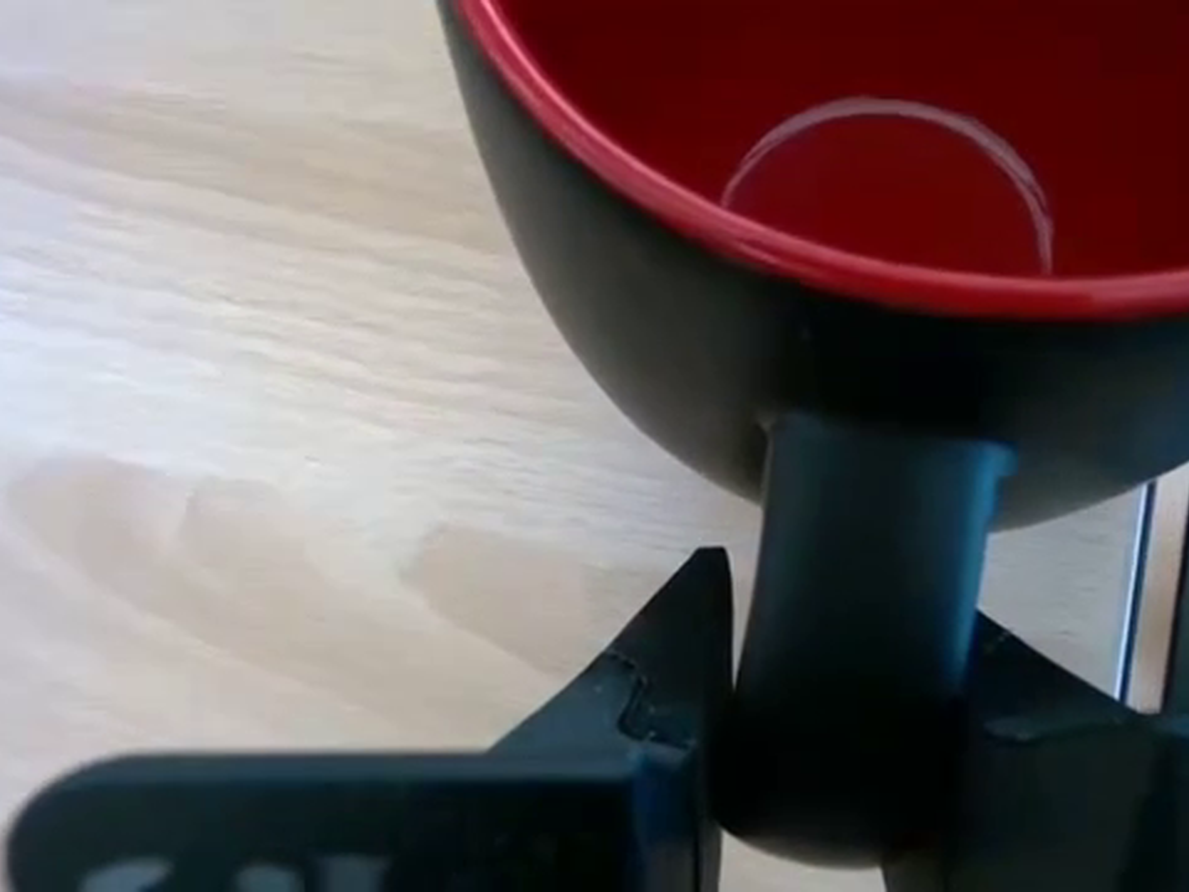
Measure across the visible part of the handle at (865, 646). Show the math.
True size ≈ 2.0 cm
Endpoints: (745, 627), (965, 662)
Size in pixels = √((965 − 745)² + (662 − 627)²) = 223 px
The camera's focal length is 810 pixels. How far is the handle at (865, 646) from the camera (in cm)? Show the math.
Distance = focal length × true size ÷ size in pixels = 810 × 2.0 ÷ 223 = 7.3 cm
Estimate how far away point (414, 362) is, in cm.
32.6
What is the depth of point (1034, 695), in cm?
6.6
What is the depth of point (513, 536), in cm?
31.5
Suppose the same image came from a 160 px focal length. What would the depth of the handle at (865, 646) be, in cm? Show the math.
Distance = focal length × true size ÷ size in pixels = 160 × 2.0 ÷ 223 = 1.4 cm
